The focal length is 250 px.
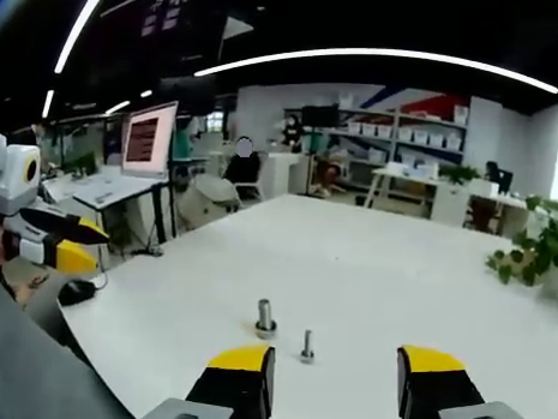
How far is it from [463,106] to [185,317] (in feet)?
19.352

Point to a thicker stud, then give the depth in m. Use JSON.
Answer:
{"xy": [265, 317], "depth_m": 0.371}

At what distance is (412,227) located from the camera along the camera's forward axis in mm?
937

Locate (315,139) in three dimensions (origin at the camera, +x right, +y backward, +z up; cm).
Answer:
(59.4, -428.4, 122.0)

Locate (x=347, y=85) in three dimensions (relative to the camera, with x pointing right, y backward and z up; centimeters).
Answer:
(146.2, -529.5, 293.5)

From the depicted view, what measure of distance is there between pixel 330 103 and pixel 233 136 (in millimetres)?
2697

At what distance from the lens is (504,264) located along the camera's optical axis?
0.509 m

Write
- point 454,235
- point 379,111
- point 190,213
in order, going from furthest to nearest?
1. point 379,111
2. point 190,213
3. point 454,235

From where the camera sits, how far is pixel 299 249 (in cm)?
71.3

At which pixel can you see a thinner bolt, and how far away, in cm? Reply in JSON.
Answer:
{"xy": [307, 346], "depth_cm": 32.3}

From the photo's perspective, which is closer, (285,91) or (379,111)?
(379,111)

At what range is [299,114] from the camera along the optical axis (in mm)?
5895

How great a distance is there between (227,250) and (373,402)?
54.0 cm

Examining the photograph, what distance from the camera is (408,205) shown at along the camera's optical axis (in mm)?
4062

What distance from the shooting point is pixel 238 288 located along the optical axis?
0.518m

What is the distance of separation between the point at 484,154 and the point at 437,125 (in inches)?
46.44

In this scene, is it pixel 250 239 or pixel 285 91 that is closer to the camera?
pixel 250 239

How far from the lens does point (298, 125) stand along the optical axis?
5.112 meters

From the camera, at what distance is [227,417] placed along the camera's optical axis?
4.9 cm
